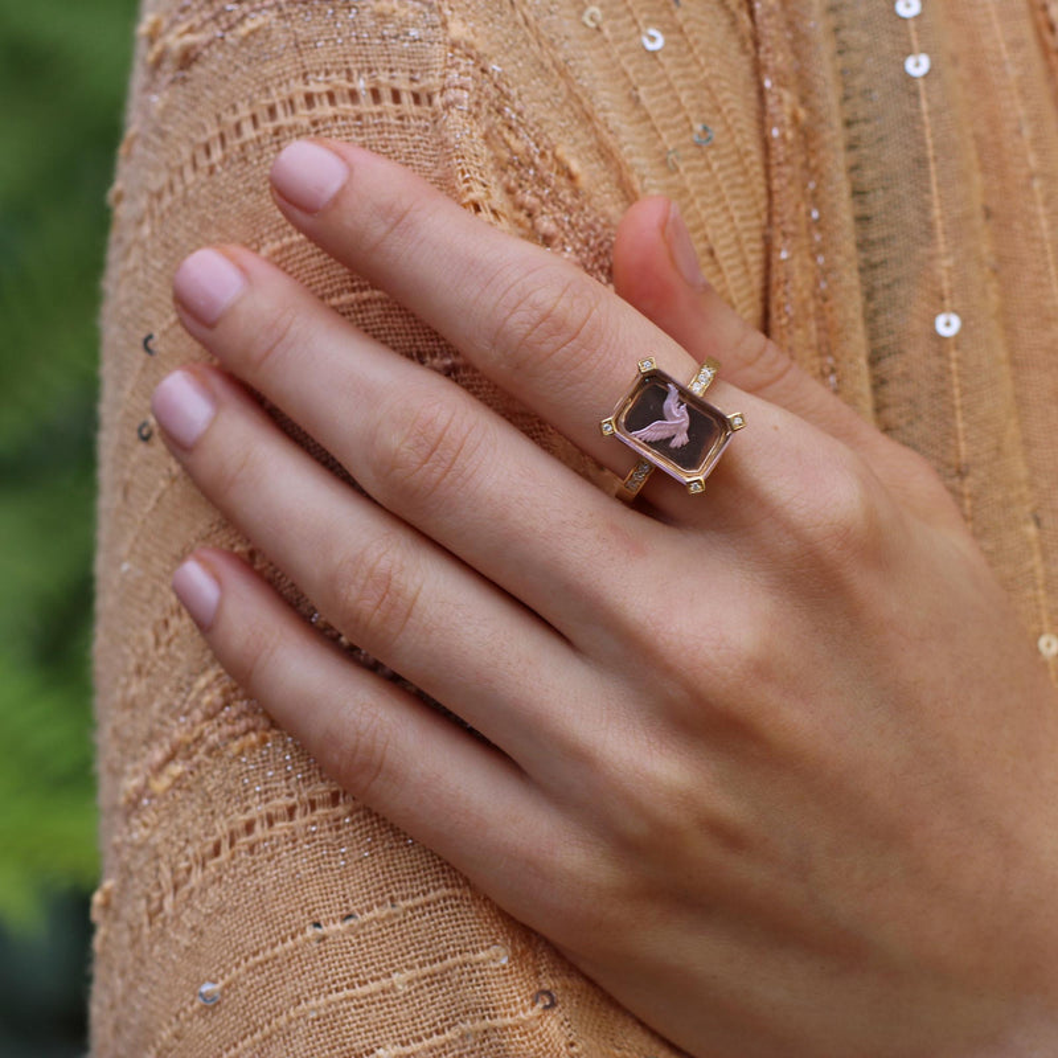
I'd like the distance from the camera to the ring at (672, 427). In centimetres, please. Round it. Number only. 20
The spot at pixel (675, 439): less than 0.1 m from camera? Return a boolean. False
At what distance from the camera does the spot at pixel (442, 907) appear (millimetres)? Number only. 215
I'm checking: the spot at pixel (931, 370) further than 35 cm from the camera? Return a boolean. False
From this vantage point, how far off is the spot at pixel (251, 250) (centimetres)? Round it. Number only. 23
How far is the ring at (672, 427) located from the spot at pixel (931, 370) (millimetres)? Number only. 84
